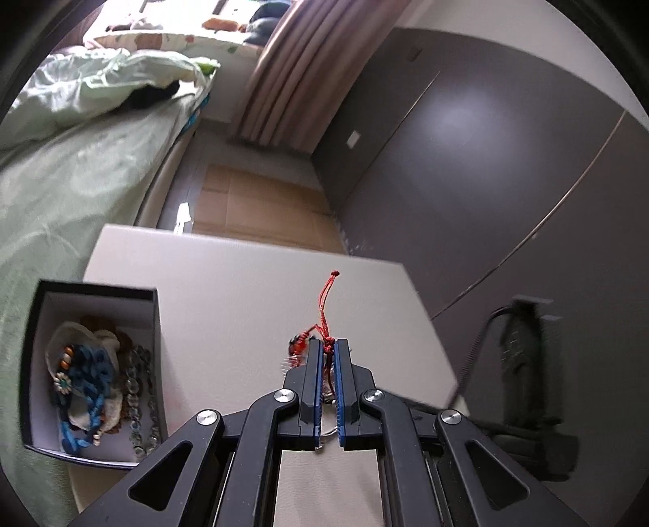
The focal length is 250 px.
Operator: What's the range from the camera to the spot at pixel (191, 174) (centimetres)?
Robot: 96.4
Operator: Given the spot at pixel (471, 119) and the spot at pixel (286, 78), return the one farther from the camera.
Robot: spot at pixel (286, 78)
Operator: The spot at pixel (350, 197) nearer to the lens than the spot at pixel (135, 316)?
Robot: No
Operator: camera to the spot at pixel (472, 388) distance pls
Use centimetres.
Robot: 56.2
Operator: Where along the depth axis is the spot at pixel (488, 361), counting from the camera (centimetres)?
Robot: 53.9
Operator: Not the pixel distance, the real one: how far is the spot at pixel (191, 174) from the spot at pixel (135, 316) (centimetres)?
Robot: 109.7
